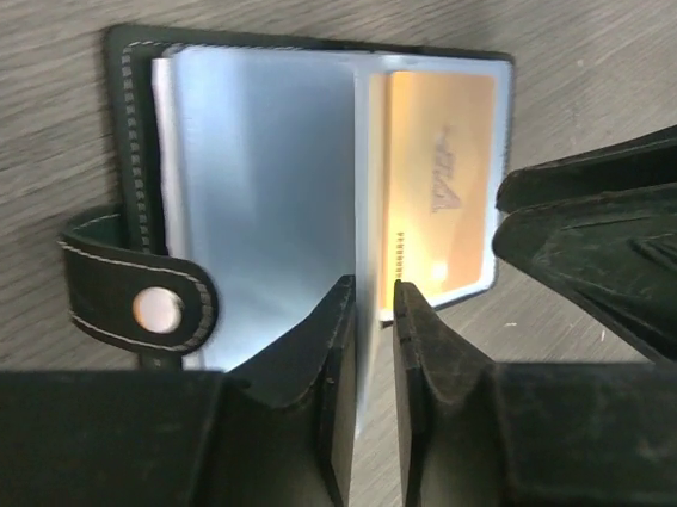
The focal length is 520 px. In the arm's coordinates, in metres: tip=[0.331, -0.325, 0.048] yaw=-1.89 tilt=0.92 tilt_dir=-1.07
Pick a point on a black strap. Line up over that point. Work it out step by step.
Black strap: at (110, 271)
Where the gripper would land: (320, 263)
Error right in the image ~ -0.063 m
Error up in the image ~ 0.015 m
Image right, in the arm's axes = (cos(yaw), sin(yaw)) = (cos(-1.89), sin(-1.89)) = (-0.314, -0.949)
Image up, in the arm's axes = (-sin(yaw), cos(yaw)) = (0.949, -0.314)
Move = error right * image right + error up * image up = -0.063 * (-0.314, -0.949) + 0.015 * (0.949, -0.314) = (0.034, 0.055) m
New position = tip + move = (0.331, -0.325) + (0.034, 0.055) = (0.365, -0.270) m
Length of the move = sqrt(0.034**2 + 0.055**2) = 0.065 m
Lined up before moving (within 0.02 m)? 0.065 >= 0.02, so no
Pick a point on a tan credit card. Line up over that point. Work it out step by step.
Tan credit card: at (441, 104)
Where the gripper would land: (320, 263)
Error right in the image ~ 0.052 m
Error up in the image ~ 0.050 m
Image right, in the arm's axes = (cos(yaw), sin(yaw)) = (cos(-1.89), sin(-1.89)) = (-0.314, -0.949)
Image up, in the arm's axes = (-sin(yaw), cos(yaw)) = (0.949, -0.314)
Move = error right * image right + error up * image up = 0.052 * (-0.314, -0.949) + 0.050 * (0.949, -0.314) = (0.031, -0.065) m
New position = tip + move = (0.331, -0.325) + (0.031, -0.065) = (0.362, -0.390) m
Length of the move = sqrt(0.031**2 + (-0.065)**2) = 0.072 m
Lined up before moving (within 0.02 m)? 0.072 >= 0.02, so no
